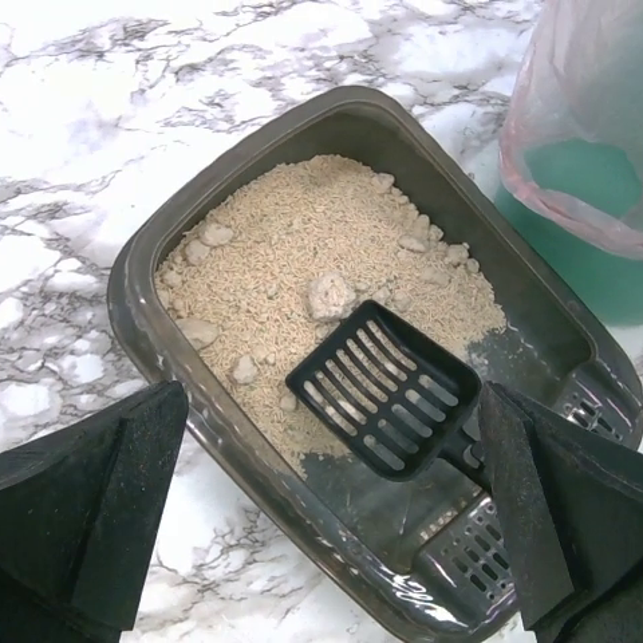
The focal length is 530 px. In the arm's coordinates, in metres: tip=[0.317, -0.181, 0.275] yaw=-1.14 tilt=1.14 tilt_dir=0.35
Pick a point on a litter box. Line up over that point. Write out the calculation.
Litter box: pixel (434, 579)
Where the gripper would land: (282, 440)
Offset right in the image ≈ 0.092 m
Offset up in the image ≈ -0.085 m
Image right, in the arm's axes = (cos(yaw), sin(yaw)) = (cos(-1.14), sin(-1.14)) = (0.418, -0.909)
Image up, in the arm's axes = (-sin(yaw), cos(yaw)) = (0.909, 0.418)
Move = offset right × image right + offset up × image up = 0.092 × (0.418, -0.909) + (-0.085) × (0.909, 0.418) = (-0.039, -0.119) m
Goal = tip + move = (0.317, -0.181) + (-0.039, -0.119) = (0.278, -0.300) m
Length of the move = √((-0.039)² + (-0.119)²) = 0.125 m
Lined up before moving (within 0.02 m)? 0.125 ≥ 0.02, so no
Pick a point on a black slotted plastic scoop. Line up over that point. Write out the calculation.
Black slotted plastic scoop: pixel (390, 391)
Where the gripper would land: (282, 440)
Offset right in the image ≈ 0.078 m
Offset up in the image ≈ 0.037 m
Image right, in the arm's axes = (cos(yaw), sin(yaw)) = (cos(-1.14), sin(-1.14)) = (0.418, -0.909)
Image up, in the arm's axes = (-sin(yaw), cos(yaw)) = (0.909, 0.418)
Move = offset right × image right + offset up × image up = 0.078 × (0.418, -0.909) + 0.037 × (0.909, 0.418) = (0.066, -0.055) m
Goal = tip + move = (0.317, -0.181) + (0.066, -0.055) = (0.383, -0.236) m
Length of the move = √(0.066² + (-0.055)²) = 0.086 m
Lined up before moving (within 0.02 m)? 0.086 ≥ 0.02, so no
